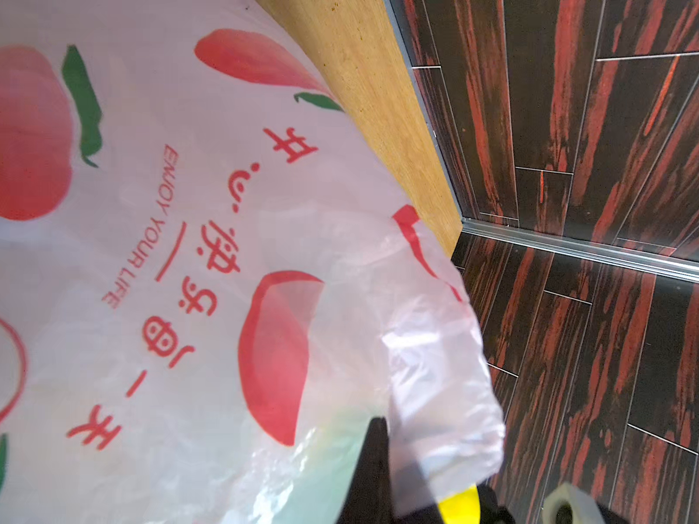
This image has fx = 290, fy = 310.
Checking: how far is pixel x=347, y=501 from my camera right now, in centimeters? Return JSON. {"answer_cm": 6.2}
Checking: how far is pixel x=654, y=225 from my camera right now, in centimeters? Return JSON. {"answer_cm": 52.5}
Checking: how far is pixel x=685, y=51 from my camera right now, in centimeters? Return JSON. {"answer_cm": 28.9}
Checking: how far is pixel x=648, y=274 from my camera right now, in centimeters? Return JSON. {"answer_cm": 62.1}
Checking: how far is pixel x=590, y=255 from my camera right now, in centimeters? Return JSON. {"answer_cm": 68.9}
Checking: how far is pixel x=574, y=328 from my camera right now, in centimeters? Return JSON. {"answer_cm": 65.6}
